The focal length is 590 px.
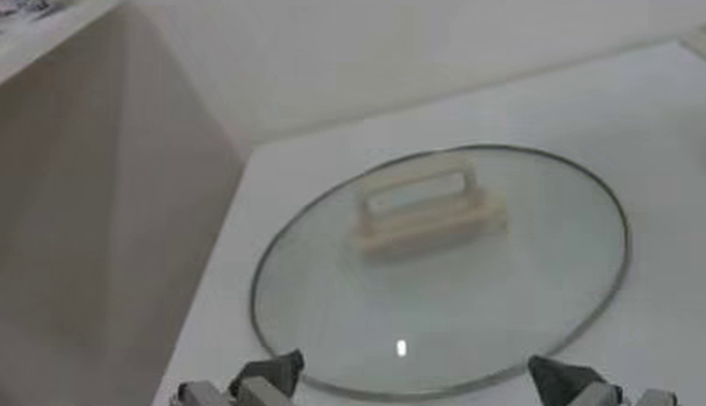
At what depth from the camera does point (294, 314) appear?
0.429 metres

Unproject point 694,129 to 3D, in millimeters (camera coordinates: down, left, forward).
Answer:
(-61, -282, 462)

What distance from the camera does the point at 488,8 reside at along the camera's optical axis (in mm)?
602

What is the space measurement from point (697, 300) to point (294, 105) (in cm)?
46.8

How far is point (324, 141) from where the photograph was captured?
647 millimetres

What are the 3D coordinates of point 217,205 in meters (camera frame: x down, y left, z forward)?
(0.004, 0.168, 0.751)

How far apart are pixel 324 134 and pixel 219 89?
0.127 m

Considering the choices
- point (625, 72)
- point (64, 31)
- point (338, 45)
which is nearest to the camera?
point (64, 31)

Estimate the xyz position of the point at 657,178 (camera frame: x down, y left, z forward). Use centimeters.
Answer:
(-1.8, -23.0, 42.6)

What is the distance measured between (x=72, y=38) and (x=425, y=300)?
1.611 ft

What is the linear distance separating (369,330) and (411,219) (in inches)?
3.31

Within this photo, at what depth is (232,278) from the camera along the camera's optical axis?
1.613 feet

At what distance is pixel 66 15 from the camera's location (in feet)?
1.768

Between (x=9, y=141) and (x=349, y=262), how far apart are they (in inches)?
19.31

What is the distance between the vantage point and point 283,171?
2.036ft

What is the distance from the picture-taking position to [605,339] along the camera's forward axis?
32.8 cm

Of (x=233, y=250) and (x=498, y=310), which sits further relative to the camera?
(x=233, y=250)

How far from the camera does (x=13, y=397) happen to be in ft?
3.171

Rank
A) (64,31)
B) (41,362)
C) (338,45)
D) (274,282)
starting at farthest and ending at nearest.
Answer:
(41,362) > (338,45) > (64,31) > (274,282)

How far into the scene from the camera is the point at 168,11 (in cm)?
62.7

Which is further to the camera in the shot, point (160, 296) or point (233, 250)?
point (160, 296)

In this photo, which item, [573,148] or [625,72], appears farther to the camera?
[625,72]

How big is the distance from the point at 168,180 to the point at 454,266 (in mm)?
441
